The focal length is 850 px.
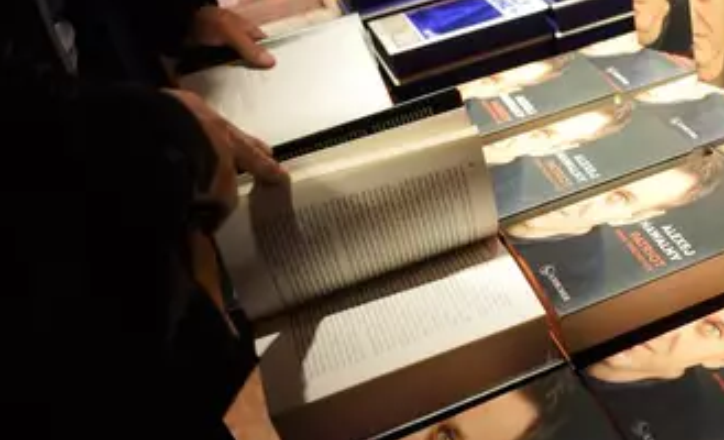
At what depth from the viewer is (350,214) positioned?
3.38 feet

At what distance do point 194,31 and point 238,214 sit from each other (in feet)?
2.05

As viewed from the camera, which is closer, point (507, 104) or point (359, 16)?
point (507, 104)

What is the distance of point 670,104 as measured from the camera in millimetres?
1296

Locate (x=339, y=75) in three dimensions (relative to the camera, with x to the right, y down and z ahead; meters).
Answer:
(-0.04, -0.26, 1.52)

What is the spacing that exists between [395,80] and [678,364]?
0.82 m

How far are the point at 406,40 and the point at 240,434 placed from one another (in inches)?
28.6

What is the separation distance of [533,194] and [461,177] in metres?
0.17

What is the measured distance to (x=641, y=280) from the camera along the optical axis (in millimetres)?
942

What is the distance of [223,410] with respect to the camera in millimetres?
726

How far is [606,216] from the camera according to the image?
3.51 feet

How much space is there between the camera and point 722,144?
1164mm

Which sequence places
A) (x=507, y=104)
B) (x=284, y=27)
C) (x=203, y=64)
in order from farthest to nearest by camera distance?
1. (x=284, y=27)
2. (x=203, y=64)
3. (x=507, y=104)

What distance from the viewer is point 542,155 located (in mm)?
1242

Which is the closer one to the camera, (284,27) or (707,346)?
(707,346)

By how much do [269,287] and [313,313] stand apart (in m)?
0.07

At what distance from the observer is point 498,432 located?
2.93 ft

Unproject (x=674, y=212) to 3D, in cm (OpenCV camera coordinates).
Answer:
(39, -1, 103)

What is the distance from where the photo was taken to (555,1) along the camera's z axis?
1.53 metres

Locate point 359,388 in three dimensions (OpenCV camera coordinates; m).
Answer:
(0.00, 0.18, 0.95)

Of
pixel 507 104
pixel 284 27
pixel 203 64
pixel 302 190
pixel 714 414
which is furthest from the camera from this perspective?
pixel 284 27

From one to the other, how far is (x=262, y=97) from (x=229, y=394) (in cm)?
86
